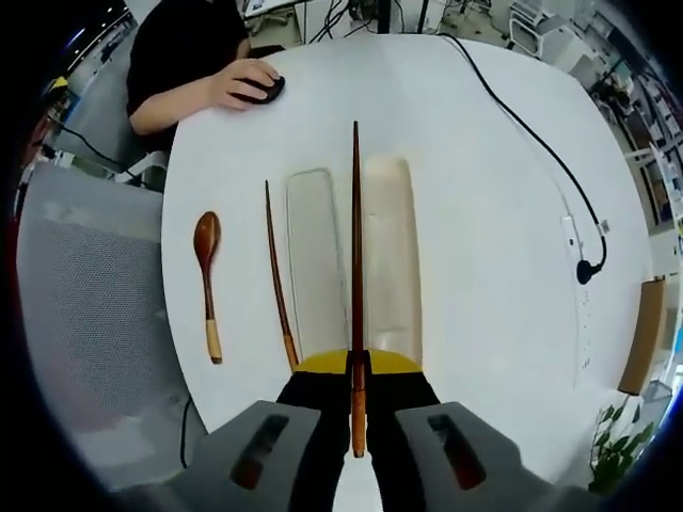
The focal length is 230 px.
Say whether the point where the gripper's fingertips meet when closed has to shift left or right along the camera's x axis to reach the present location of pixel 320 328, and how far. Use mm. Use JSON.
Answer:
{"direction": "left", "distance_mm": 44}

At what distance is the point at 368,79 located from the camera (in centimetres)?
27.0

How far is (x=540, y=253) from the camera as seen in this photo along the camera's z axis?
0.218 m

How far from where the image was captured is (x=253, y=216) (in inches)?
9.41

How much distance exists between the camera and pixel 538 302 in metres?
0.208

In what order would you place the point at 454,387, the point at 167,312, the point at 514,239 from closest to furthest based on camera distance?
the point at 454,387 → the point at 514,239 → the point at 167,312

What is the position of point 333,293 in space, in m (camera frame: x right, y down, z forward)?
(-0.019, 0.044, 0.221)

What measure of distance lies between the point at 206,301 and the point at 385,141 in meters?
0.286

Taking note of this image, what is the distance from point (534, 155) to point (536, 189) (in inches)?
2.57

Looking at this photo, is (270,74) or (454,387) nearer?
(454,387)

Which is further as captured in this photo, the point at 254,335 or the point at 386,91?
the point at 386,91

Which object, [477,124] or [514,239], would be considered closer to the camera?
[514,239]

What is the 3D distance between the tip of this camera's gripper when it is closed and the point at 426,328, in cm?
10.7

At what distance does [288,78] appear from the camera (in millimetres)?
279

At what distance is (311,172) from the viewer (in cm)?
24.4

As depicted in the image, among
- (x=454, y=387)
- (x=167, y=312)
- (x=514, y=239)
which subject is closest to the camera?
(x=454, y=387)

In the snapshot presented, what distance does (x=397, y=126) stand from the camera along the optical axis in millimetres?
252

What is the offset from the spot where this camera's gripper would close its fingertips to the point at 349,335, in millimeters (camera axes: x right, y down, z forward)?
(-15, 29, 85)

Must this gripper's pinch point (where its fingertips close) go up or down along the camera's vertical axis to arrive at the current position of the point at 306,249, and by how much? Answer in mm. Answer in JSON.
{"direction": "up", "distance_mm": 56}

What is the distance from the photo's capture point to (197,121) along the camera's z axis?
0.277m

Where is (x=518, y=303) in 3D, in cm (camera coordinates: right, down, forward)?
(19.5, 6.4, 21.0)

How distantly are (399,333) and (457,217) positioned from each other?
0.455 feet

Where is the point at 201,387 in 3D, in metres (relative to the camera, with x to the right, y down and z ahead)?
(-0.201, 0.183, 0.206)

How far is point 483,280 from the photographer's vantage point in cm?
21.7

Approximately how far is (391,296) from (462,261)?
88mm

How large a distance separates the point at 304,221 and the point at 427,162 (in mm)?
156

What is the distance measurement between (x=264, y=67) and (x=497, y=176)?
361 millimetres
